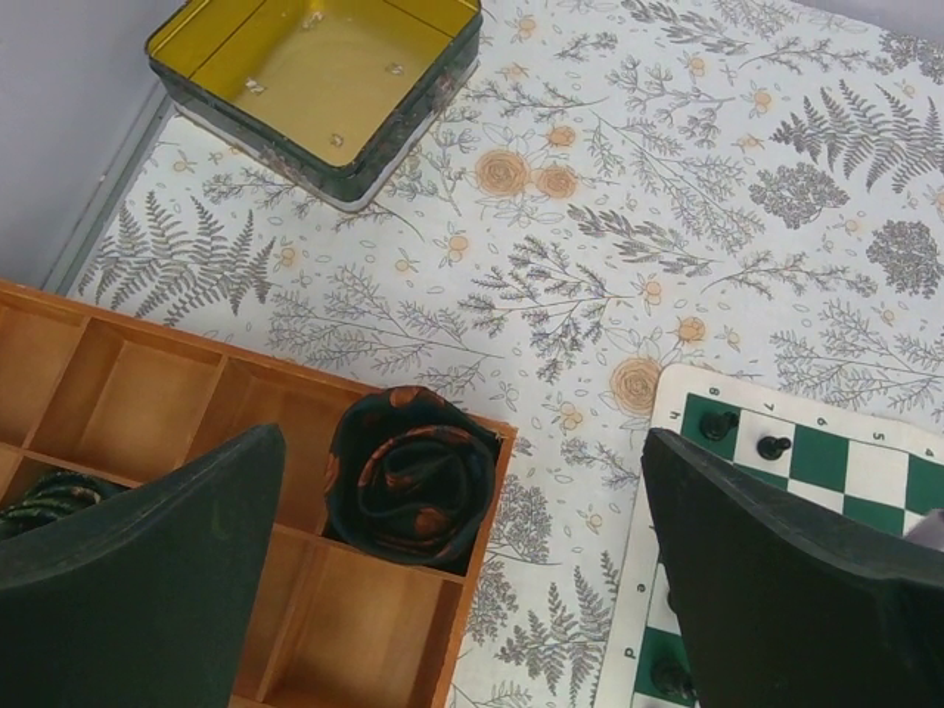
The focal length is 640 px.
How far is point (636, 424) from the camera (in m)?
0.411
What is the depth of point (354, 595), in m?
0.369
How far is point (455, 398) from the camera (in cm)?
41.0
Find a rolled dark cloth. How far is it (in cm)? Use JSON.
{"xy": [410, 475], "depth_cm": 34.2}
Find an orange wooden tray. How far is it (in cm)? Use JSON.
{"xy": [9, 354], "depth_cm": 39.5}
